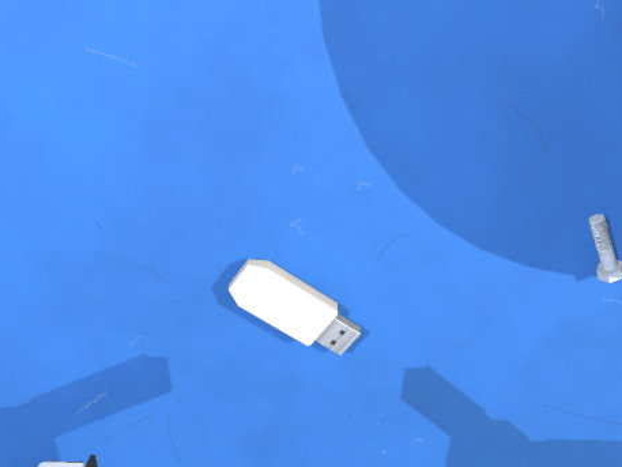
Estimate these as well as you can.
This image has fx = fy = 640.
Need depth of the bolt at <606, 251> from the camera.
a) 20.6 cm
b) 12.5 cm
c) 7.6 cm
a
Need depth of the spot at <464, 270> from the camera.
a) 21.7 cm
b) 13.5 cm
a
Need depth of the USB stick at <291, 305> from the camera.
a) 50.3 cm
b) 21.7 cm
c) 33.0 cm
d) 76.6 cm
b
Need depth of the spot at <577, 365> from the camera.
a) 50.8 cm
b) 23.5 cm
b
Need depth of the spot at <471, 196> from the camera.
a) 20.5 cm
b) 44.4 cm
a
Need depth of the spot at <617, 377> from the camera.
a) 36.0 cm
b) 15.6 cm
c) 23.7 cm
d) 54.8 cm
c
